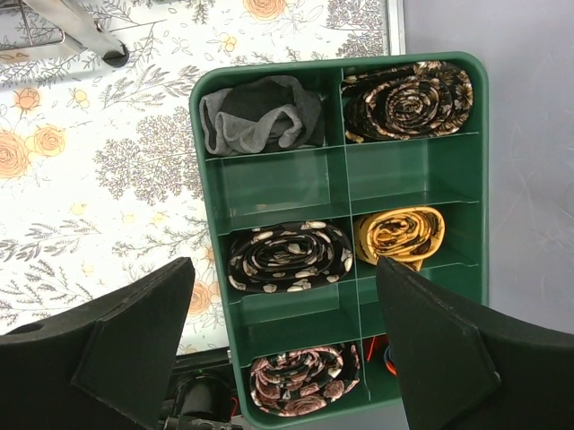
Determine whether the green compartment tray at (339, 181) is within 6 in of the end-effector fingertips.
no
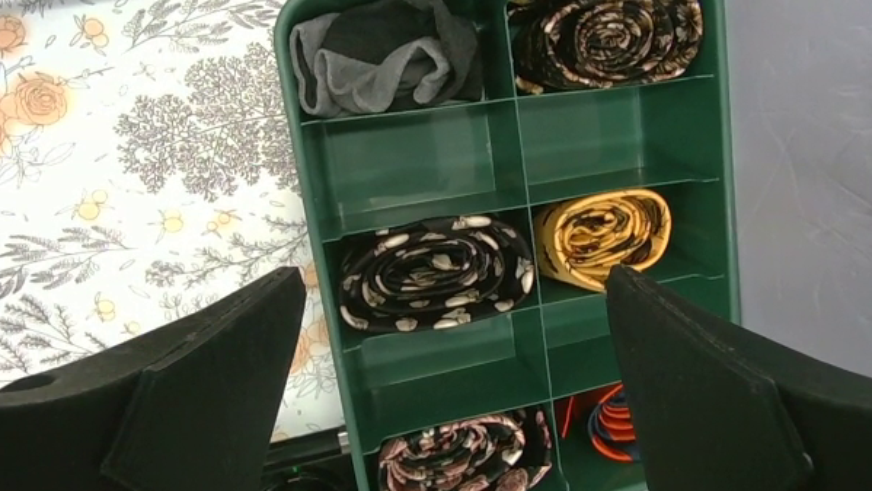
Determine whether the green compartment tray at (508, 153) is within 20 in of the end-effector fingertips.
yes
